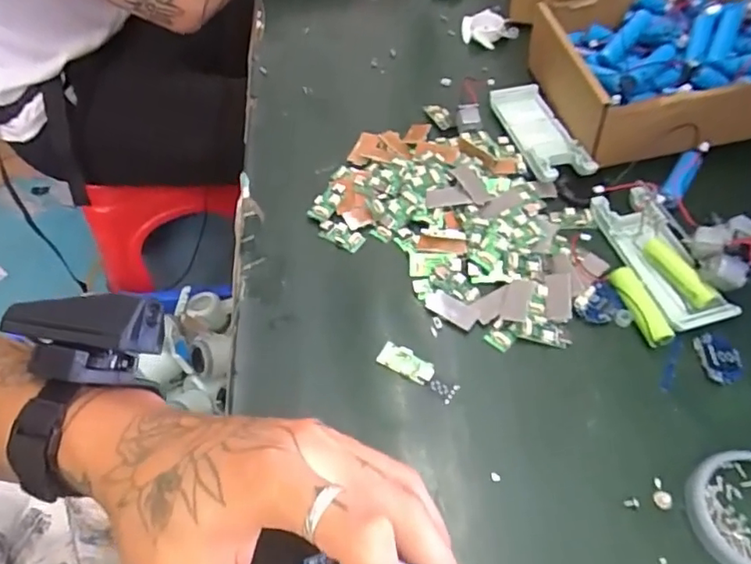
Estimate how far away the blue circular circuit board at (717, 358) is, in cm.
32.4
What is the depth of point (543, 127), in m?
0.421
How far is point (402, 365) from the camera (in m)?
0.329
